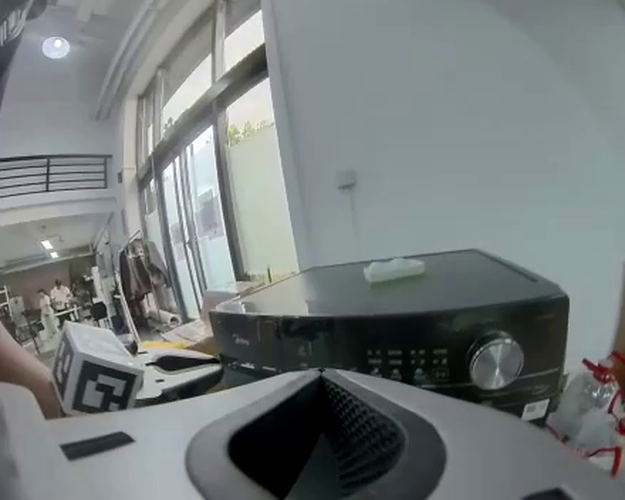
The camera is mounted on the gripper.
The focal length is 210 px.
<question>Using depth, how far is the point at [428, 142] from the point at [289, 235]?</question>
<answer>117.6 centimetres</answer>
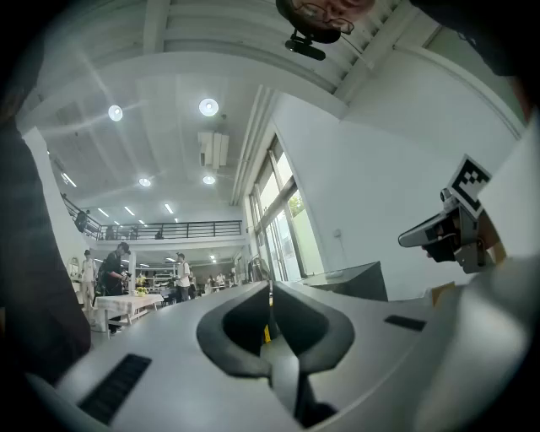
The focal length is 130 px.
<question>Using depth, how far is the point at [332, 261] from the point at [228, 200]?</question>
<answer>646.0 centimetres</answer>
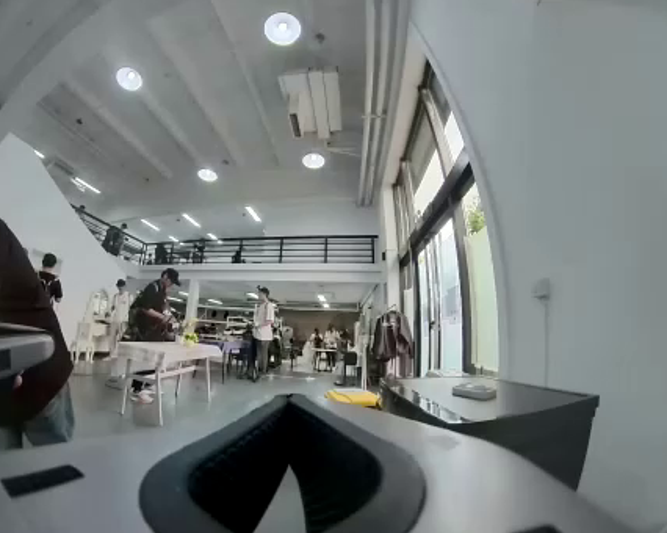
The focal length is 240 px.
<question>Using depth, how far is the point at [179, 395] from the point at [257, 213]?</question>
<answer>517.2 centimetres</answer>
